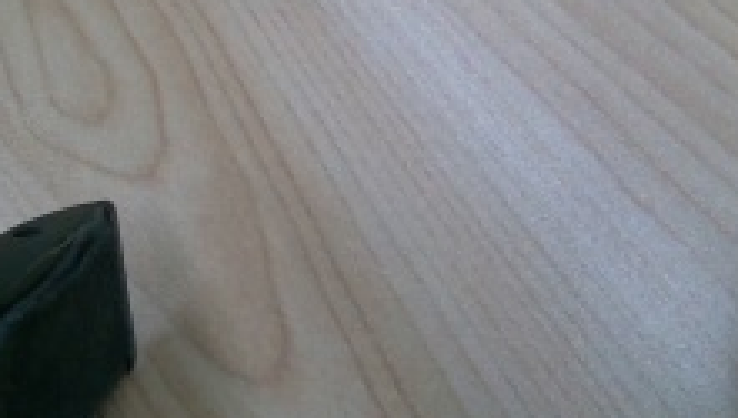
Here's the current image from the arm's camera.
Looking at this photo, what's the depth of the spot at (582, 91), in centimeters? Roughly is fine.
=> ~11 cm
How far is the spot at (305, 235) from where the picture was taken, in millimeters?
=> ~104 mm
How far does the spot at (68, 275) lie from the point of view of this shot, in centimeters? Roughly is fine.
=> ~7 cm
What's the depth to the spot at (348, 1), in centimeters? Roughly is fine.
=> ~12 cm
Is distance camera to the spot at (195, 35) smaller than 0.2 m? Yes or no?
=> yes
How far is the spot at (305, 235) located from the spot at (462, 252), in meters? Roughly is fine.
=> ~0.02 m
